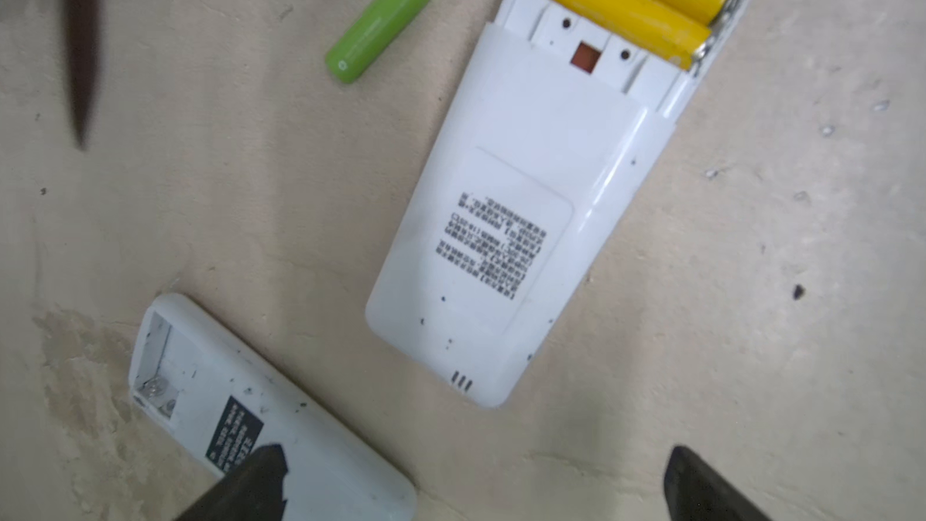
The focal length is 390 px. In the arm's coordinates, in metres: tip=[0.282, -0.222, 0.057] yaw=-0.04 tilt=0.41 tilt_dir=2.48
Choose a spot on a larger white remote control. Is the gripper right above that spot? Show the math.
Larger white remote control: at (515, 244)
Spot straight below the gripper: (497, 403)
Error right in the picture ≈ 0.004 m
Error up in the picture ≈ 0.046 m
Picture right, in the arm's axes = (cos(yaw), sin(yaw)) = (cos(-0.04), sin(-0.04)) = (0.999, -0.040)
Picture up, in the arm's axes = (-sin(yaw), cos(yaw)) = (0.040, 0.999)
Move = error right · picture right + error up · picture up = 0.004 · (0.999, -0.040) + 0.046 · (0.040, 0.999) = (0.006, 0.046) m
New position = tip + move = (0.282, -0.222) + (0.006, 0.046) = (0.288, -0.176) m
Length of the move = √(0.006² + 0.046²) = 0.046 m
Lined up (within 0.02 m)? 0.046 ≥ 0.02, so no
